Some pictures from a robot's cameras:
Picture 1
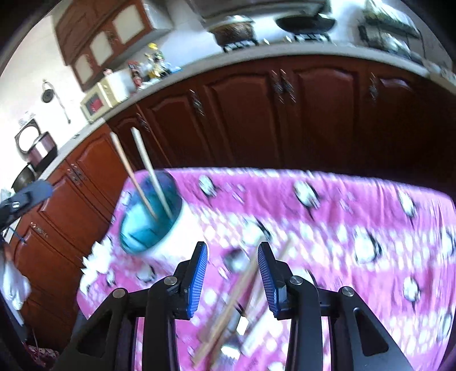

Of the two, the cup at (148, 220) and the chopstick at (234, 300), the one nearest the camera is the chopstick.
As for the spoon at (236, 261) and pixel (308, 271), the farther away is the spoon at (236, 261).
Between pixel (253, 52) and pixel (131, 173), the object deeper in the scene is pixel (253, 52).
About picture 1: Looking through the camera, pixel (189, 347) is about 190 millimetres away.
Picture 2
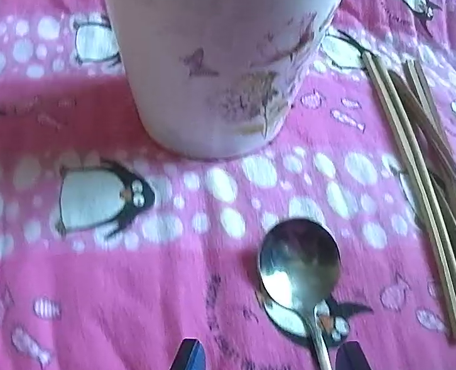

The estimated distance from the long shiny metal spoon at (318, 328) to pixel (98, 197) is 125 millimetres.
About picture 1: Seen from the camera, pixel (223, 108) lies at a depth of 763 millimetres.
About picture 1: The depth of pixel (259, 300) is 217 millimetres.
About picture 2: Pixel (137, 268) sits 169 millimetres from the camera.
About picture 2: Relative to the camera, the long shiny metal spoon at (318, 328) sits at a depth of 157 millimetres.
